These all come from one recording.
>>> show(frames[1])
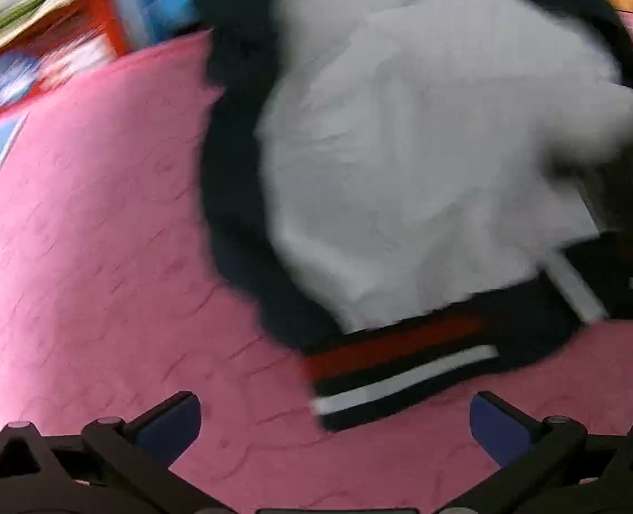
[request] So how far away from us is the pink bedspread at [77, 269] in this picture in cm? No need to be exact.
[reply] 33 centimeters
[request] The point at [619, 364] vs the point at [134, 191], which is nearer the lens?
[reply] the point at [619, 364]
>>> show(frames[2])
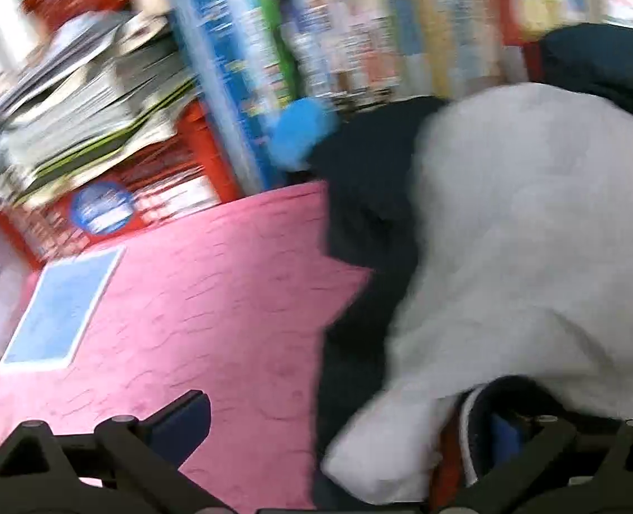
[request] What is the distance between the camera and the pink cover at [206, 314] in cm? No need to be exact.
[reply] 39 centimeters
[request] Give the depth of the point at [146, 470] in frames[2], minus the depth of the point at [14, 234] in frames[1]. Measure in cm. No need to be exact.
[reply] -30 centimeters
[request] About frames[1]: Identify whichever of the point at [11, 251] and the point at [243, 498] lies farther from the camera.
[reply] the point at [11, 251]
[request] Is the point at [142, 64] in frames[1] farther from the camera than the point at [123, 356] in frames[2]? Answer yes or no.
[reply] yes
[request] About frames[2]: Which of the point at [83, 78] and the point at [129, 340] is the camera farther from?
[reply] the point at [129, 340]
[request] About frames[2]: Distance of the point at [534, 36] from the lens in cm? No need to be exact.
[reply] 38 centimeters
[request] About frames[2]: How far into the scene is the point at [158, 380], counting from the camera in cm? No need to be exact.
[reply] 35 centimeters
